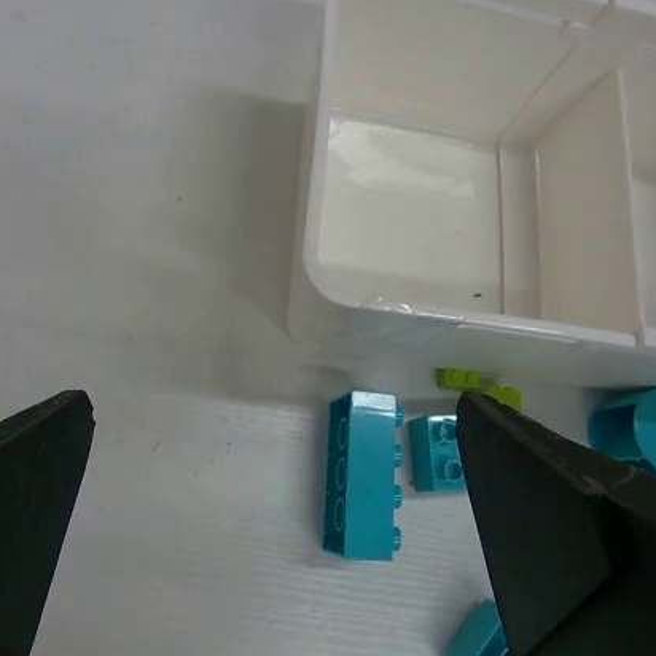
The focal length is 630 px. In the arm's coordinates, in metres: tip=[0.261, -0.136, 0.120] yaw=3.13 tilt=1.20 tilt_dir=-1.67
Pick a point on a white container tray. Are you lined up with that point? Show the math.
White container tray: pixel (559, 177)
Going straight down, the gripper lands at: (230, 457)
Offset right in the image: about 0.155 m
Offset up in the image: about 0.137 m
Image right, in the arm's axes = (cos(yaw), sin(yaw)) = (cos(3.13), sin(3.13)) = (-1.000, 0.012)
Image up, in the arm's axes = (-sin(yaw), cos(yaw)) = (-0.012, -1.000)
Move = offset right * image right + offset up * image up = 0.155 * (-1.000, 0.012) + 0.137 * (-0.012, -1.000) = (-0.157, -0.135) m
Goal = tip + move = (0.261, -0.136) + (-0.157, -0.135) = (0.104, -0.271) m
Length of the move = sqrt((-0.157)^2 + (-0.135)^2) = 0.207 m
Lined up (within 0.02 m)? 0.207 >= 0.02, so no
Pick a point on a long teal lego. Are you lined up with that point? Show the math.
Long teal lego: pixel (363, 454)
Going straight down, the gripper lands at: (230, 457)
Offset right in the image: about 0.049 m
Offset up in the image: about 0.000 m
Image right, in the arm's axes = (cos(yaw), sin(yaw)) = (cos(3.13), sin(3.13)) = (-1.000, 0.012)
Image up, in the arm's axes = (-sin(yaw), cos(yaw)) = (-0.012, -1.000)
Move = offset right * image right + offset up * image up = 0.049 * (-1.000, 0.012) + 0.000 * (-0.012, -1.000) = (-0.049, 0.001) m
Goal = tip + move = (0.261, -0.136) + (-0.049, 0.001) = (0.212, -0.135) m
Length of the move = sqrt((-0.049)^2 + 0.001^2) = 0.049 m
Lined up (within 0.02 m)? 0.049 >= 0.02, so no
